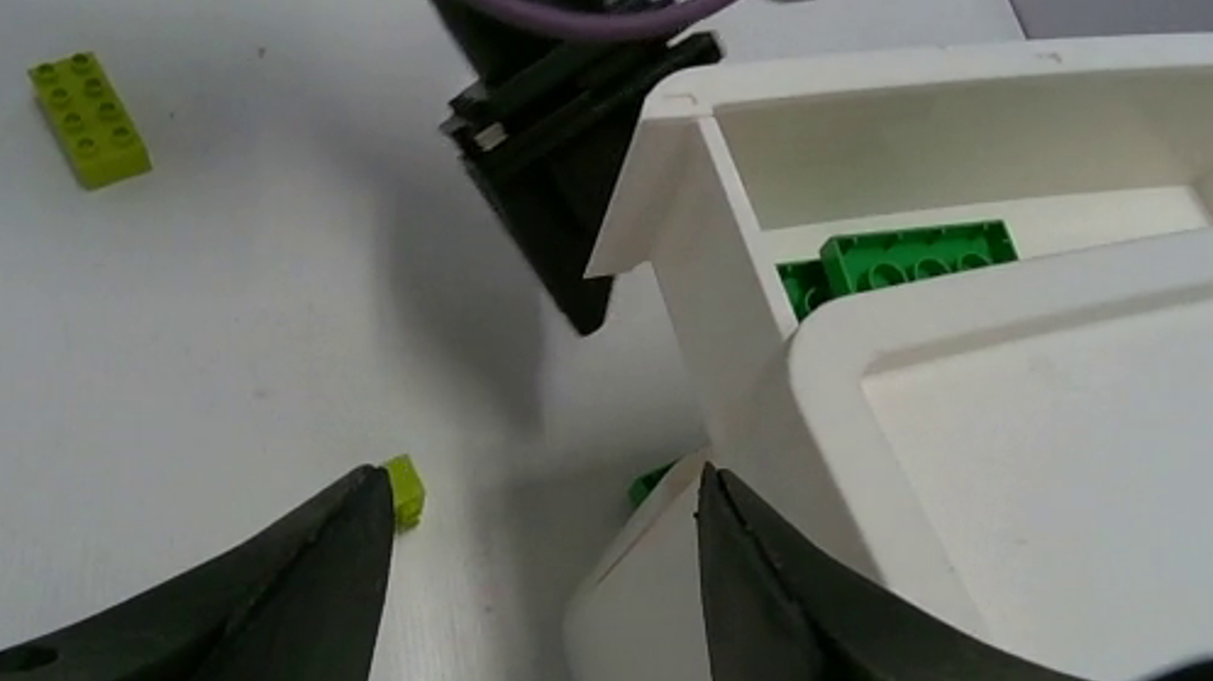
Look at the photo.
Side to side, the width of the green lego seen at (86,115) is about 0.032 metres.
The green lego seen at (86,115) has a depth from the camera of 0.451 metres.
